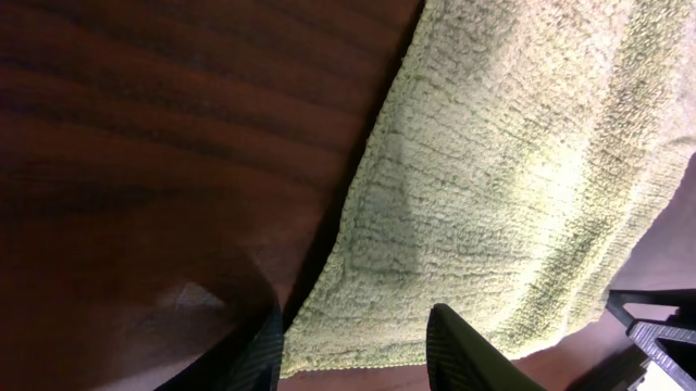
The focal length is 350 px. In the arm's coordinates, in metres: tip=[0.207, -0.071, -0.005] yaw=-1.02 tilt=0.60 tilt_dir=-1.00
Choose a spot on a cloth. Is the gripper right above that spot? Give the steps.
Cloth: pixel (523, 164)
Going straight down, the gripper lands at: (324, 295)
Gap right in the picture ≈ 0.086 m
Gap up in the picture ≈ 0.026 m
Picture right, in the arm's axes = (cos(yaw), sin(yaw)) = (cos(-1.02), sin(-1.02)) = (0.523, -0.852)
Picture up, in the arm's axes = (-sin(yaw), cos(yaw)) = (0.852, 0.523)
Move = gap right · picture right + gap up · picture up = 0.086 · (0.523, -0.852) + 0.026 · (0.852, 0.523) = (0.067, -0.060) m
Target = tip + move = (0.207, -0.071) + (0.067, -0.060) = (0.274, -0.131) m
Length of the move = √(0.067² + (-0.060)²) = 0.090 m
Lined up (within 0.02 m)? 0.090 ≥ 0.02, so no
